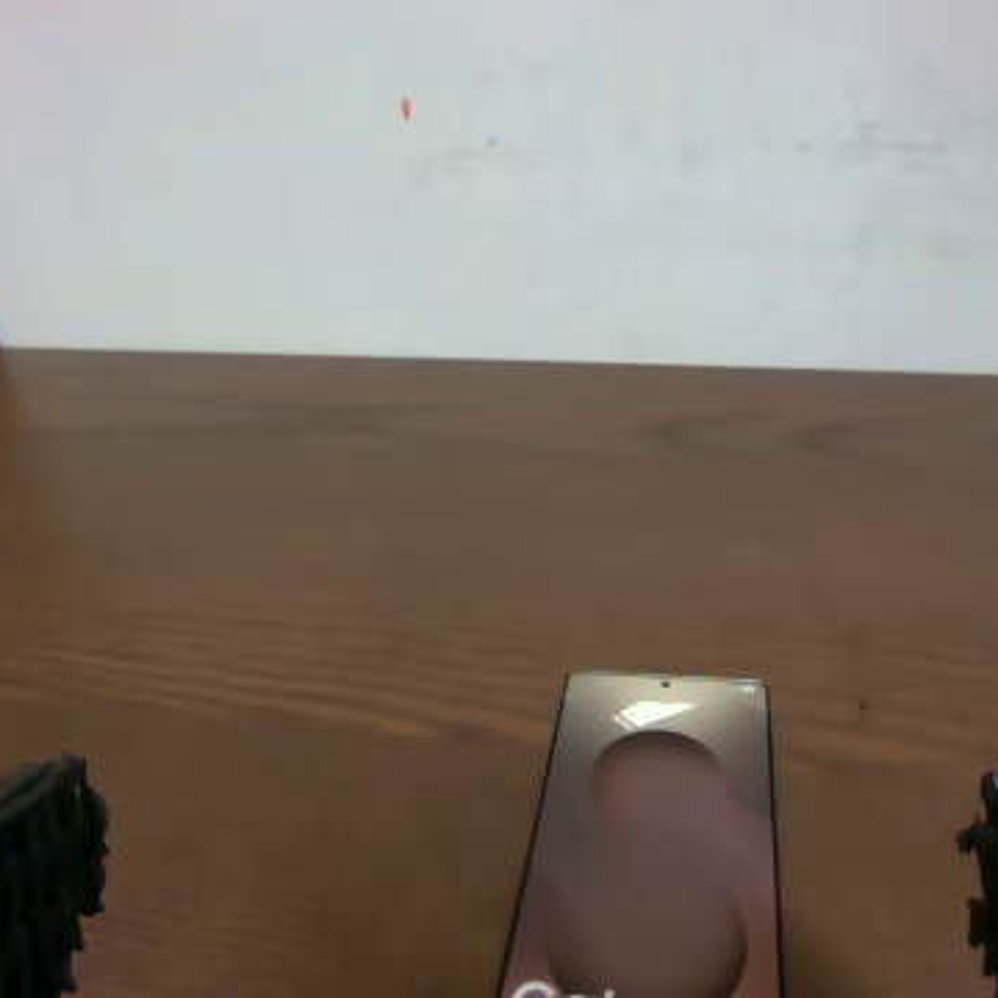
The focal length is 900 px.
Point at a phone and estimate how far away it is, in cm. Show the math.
Pixel: (644, 916)
Endpoints: (533, 835), (774, 835)
Size in pixels = 774 - 533 = 241 px
Real size ≈ 7.6 cm
Distance = focal length × real size / size in pixels = 900 × 7.6 / 241 = 28.4 cm
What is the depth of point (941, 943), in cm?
25.6
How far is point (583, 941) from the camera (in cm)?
25.7
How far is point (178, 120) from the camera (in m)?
0.571
